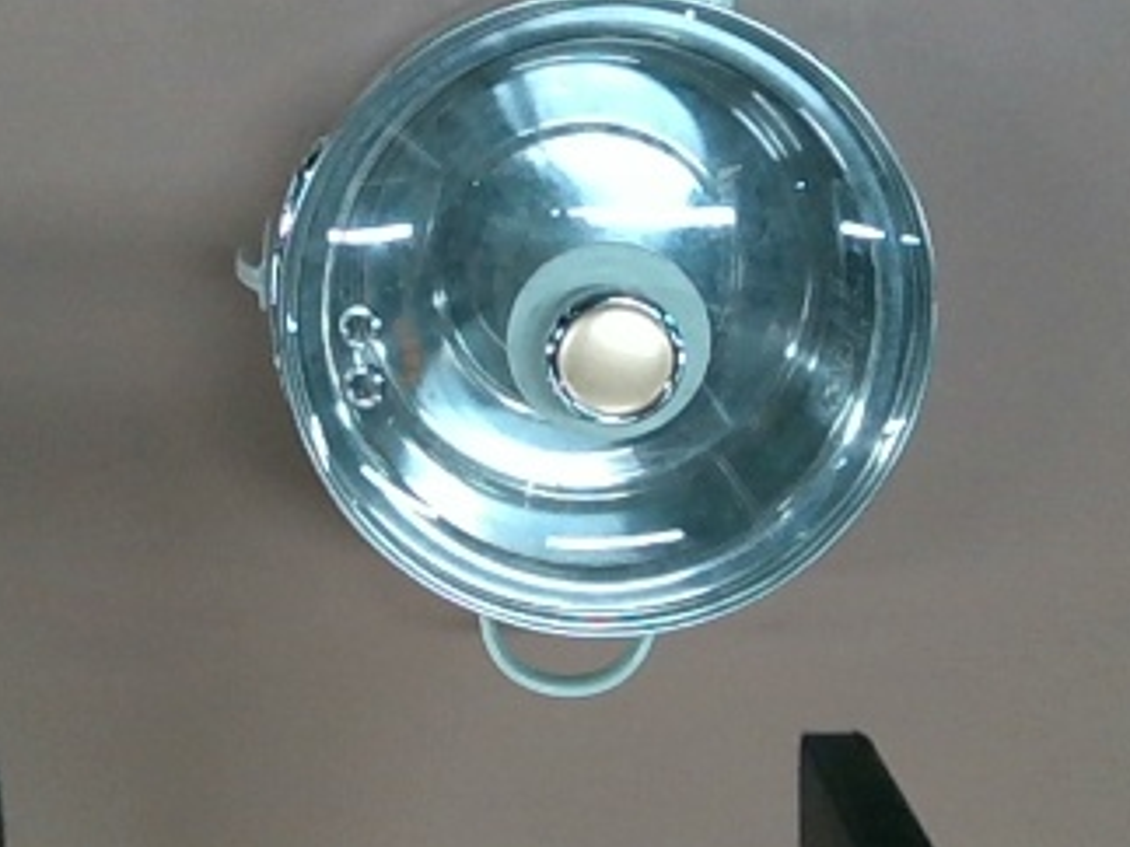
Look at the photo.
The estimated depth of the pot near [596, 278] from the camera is 45.6 centimeters.
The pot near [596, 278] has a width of 24.0 centimeters.
